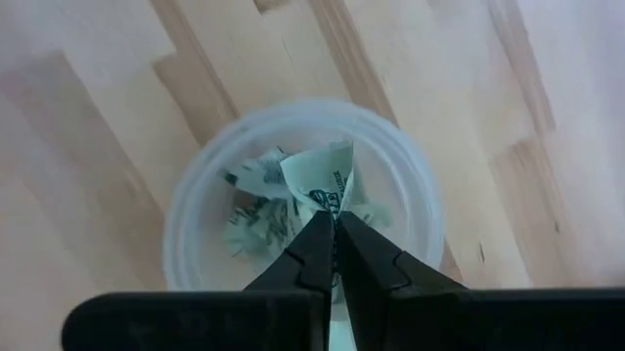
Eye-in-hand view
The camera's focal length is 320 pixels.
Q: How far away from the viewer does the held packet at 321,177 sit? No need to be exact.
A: 11 cm
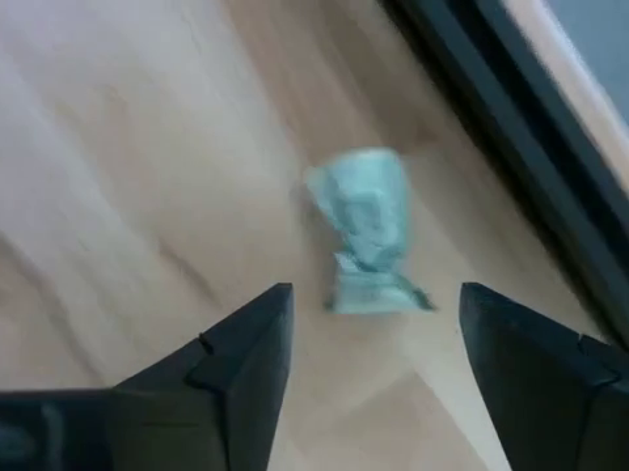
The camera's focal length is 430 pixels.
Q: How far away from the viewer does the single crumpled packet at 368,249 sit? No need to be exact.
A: 12 cm
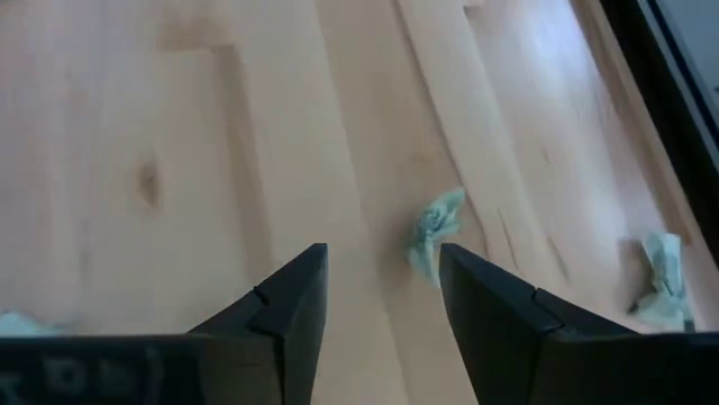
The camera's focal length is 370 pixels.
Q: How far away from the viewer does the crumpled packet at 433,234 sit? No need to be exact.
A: 17 cm
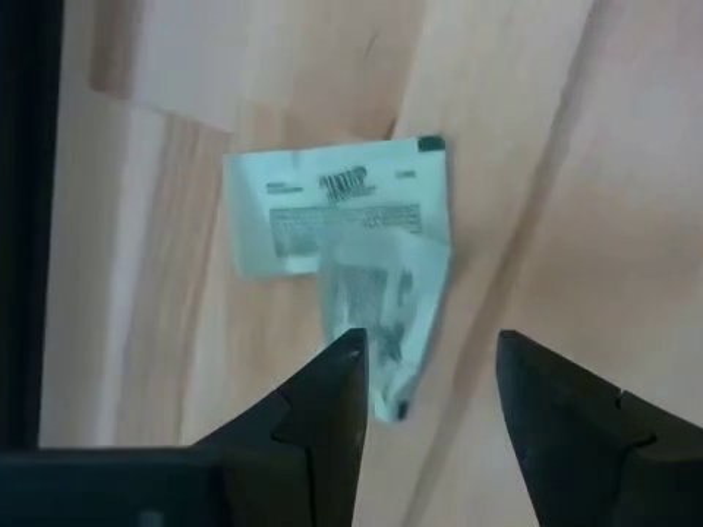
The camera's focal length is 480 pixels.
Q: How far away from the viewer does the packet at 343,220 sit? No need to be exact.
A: 13 cm
